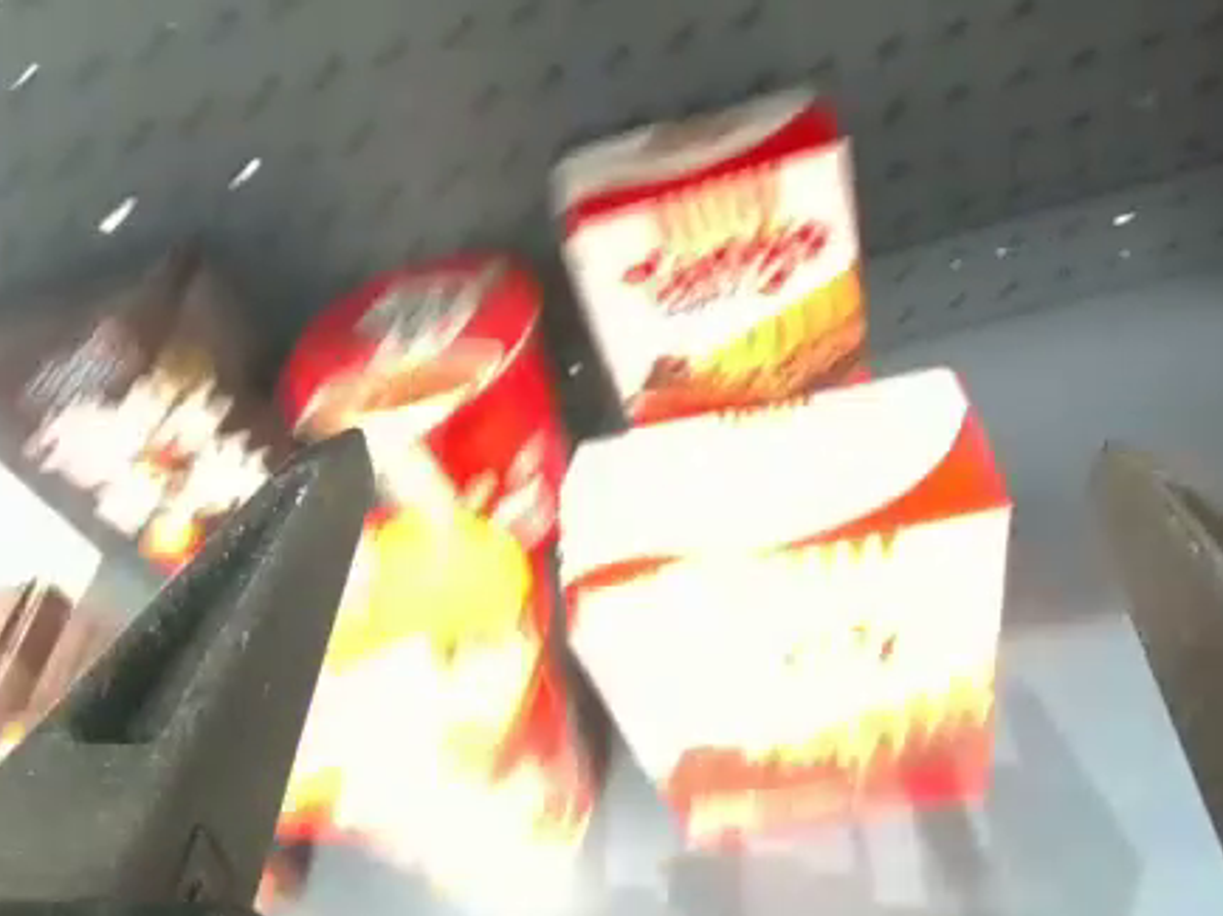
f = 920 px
- width across the red-and-white cardboard wafer box at (784, 531): 9.9 centimetres
- the red-and-white cardboard wafer box at (784, 531) depth value: 20.4 centimetres
